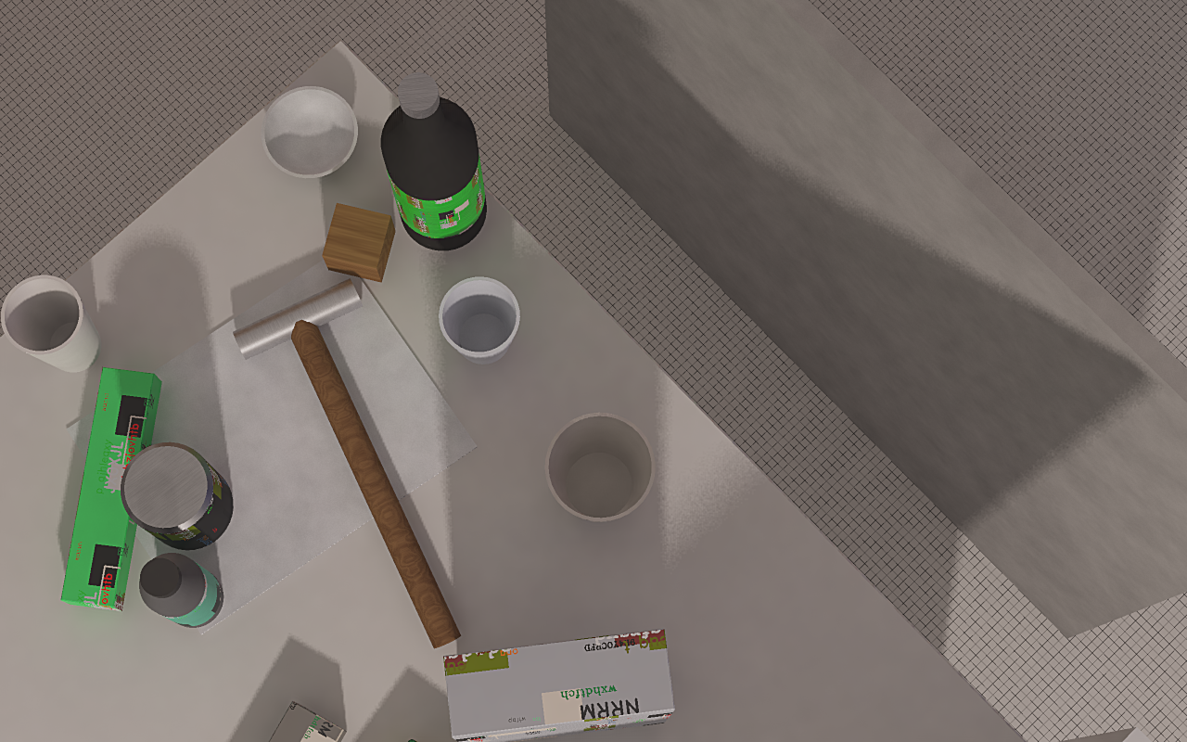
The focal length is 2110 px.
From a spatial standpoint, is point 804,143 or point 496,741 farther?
point 804,143

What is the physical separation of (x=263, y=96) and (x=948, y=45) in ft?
2.818

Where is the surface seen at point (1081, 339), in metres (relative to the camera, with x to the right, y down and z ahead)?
(0.402, -0.026, 1.739)

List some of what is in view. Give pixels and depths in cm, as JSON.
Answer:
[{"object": "block", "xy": [359, 242], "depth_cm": 179.2}, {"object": "cup", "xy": [50, 324], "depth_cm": 180.5}]

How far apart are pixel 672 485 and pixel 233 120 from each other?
1.056m

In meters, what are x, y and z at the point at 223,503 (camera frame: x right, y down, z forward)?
(-0.304, 0.109, 1.736)

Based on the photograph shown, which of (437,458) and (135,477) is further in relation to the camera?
(437,458)

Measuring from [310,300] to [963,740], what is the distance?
663 mm

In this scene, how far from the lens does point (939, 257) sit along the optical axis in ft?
6.124

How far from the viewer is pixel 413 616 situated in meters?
1.775

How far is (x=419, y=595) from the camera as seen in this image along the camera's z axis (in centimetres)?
175.2

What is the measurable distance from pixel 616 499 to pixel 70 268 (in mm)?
1055

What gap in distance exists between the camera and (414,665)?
176.6 cm

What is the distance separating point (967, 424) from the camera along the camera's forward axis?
7.137 ft

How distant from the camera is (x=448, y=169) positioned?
165.0 cm

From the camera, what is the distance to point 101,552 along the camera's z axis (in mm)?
1747

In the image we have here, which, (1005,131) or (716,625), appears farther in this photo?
(1005,131)

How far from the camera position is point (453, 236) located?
1802 mm
